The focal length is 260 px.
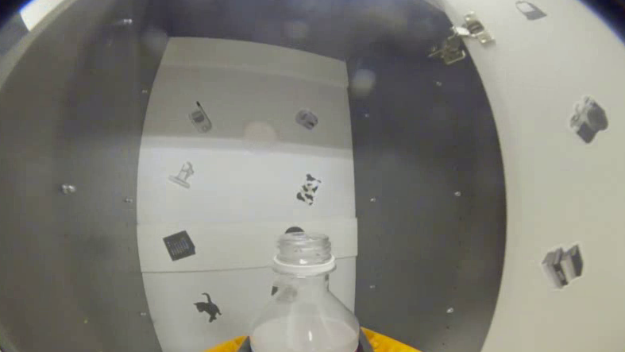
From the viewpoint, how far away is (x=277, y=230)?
39.0 cm

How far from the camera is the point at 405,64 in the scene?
13.96 inches

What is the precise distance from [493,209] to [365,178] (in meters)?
0.247

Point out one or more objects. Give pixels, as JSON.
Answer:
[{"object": "grey-walled cabinet", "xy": [59, 250]}]

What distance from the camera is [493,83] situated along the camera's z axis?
0.692 feet

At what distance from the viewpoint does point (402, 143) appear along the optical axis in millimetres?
366

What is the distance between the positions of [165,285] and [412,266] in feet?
1.191

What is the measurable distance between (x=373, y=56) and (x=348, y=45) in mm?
62

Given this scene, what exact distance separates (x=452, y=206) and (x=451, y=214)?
0.011 meters

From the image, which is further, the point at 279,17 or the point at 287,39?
the point at 287,39

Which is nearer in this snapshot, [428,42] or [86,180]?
[86,180]

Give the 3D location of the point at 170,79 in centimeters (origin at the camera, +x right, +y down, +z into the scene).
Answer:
(-23.4, -19.5, 35.2)

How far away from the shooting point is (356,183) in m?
0.468

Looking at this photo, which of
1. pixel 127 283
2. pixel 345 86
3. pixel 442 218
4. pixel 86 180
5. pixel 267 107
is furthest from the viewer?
pixel 345 86

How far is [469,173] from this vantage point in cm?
25.5

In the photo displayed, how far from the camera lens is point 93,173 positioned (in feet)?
0.534

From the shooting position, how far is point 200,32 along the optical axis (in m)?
0.369

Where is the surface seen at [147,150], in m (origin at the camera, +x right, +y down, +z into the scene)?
(-0.243, -0.051, 0.318)
